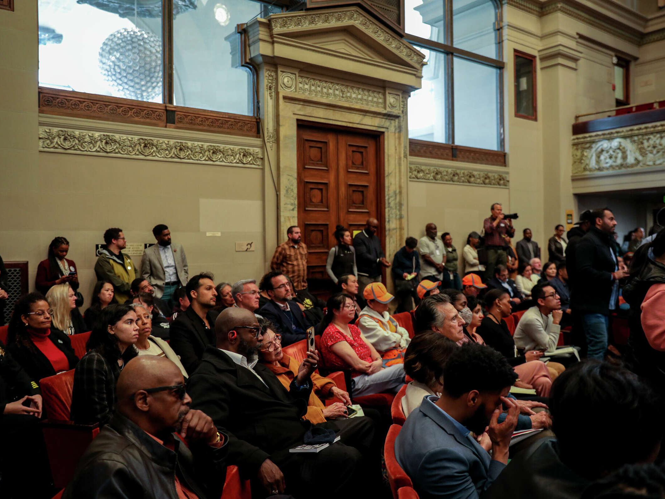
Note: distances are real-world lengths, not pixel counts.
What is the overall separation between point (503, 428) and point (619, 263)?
4194 millimetres

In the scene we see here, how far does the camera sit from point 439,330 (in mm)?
3435

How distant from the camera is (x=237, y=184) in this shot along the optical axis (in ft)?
25.3

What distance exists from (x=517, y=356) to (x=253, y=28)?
18.6ft

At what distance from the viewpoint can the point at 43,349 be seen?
3.74m

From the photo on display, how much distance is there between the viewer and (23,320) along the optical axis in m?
3.66

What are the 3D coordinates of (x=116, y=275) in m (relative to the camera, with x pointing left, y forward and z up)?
(2.43, 6.25, -0.29)

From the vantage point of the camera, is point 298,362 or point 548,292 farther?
point 548,292

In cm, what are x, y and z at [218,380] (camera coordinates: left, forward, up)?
(52, 252, -60)

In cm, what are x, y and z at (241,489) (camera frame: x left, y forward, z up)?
(38, 231, -100)

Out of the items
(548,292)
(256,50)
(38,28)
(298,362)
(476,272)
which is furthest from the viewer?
(476,272)

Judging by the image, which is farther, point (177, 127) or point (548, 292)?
point (177, 127)

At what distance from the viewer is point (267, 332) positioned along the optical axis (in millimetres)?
3028

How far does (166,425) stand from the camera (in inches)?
70.7

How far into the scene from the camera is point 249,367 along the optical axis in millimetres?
2789

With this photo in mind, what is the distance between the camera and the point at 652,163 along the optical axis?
10533 mm

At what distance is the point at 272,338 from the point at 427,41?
27.7 feet

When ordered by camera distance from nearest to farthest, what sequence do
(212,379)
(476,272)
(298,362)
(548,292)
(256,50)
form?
(212,379)
(298,362)
(548,292)
(256,50)
(476,272)

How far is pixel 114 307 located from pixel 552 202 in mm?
10282

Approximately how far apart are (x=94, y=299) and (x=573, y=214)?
9.72 meters

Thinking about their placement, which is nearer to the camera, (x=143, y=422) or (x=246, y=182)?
(x=143, y=422)

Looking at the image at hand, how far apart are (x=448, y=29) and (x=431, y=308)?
8.50 m

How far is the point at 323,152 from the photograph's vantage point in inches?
336
